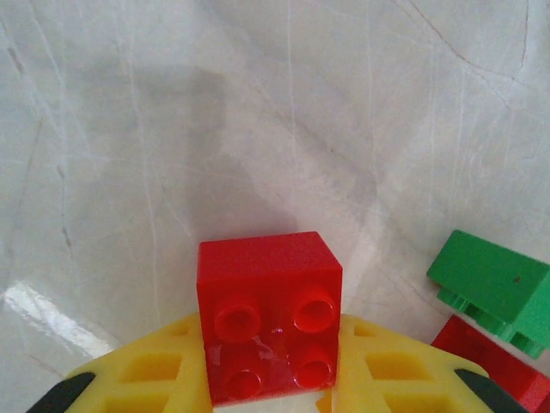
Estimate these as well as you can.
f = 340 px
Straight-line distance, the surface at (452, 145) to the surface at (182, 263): 4 inches.
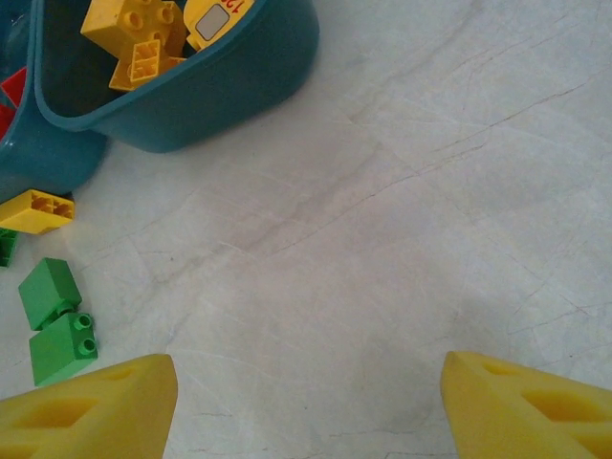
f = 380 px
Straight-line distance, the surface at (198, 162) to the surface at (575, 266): 8 inches.
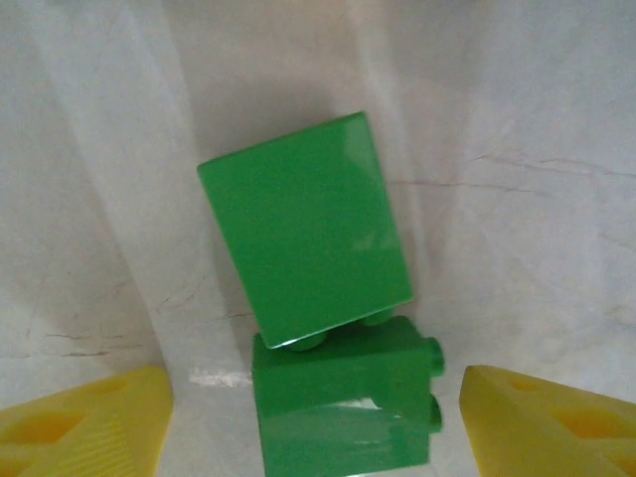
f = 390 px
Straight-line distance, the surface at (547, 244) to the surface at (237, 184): 3 inches.
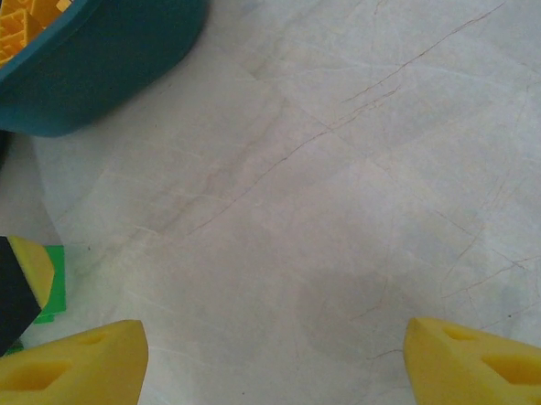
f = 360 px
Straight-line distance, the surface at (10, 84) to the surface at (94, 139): 3 inches.
